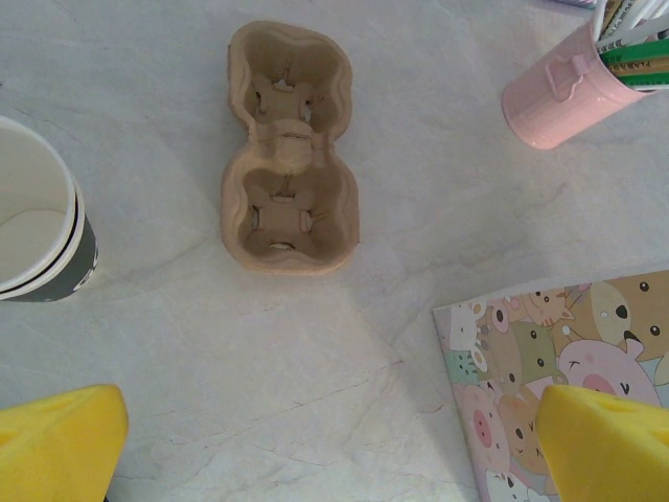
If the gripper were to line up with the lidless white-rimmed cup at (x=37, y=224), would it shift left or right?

The answer is left.

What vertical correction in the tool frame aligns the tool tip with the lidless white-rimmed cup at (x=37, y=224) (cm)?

The gripper's vertical error to the lidless white-rimmed cup at (x=37, y=224), expressed in its own frame, is 3.4 cm down.

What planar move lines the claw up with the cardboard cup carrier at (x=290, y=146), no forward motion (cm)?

Move 3.0 cm left and 0.7 cm up to align with the cardboard cup carrier at (x=290, y=146).

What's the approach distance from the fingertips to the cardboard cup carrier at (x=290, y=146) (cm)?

25.2 cm ahead.

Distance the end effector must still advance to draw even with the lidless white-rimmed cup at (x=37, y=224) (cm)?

19.4 cm or so.

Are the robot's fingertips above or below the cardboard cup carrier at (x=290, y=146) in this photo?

In the photo, the robot's fingertips are below the cardboard cup carrier at (x=290, y=146).

